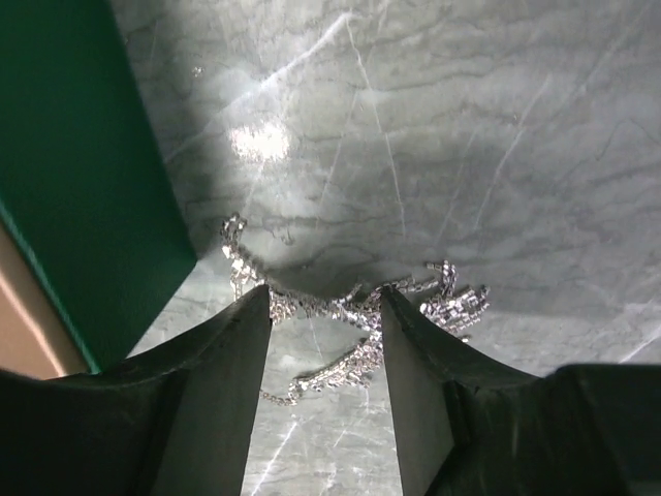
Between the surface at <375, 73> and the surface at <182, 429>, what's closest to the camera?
The surface at <182, 429>
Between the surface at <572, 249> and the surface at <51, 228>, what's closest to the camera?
The surface at <51, 228>
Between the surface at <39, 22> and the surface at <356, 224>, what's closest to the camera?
The surface at <39, 22>
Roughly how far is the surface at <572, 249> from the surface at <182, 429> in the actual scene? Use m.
0.127 m
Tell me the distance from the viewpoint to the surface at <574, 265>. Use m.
0.136 m
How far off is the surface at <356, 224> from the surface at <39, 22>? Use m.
0.098 m
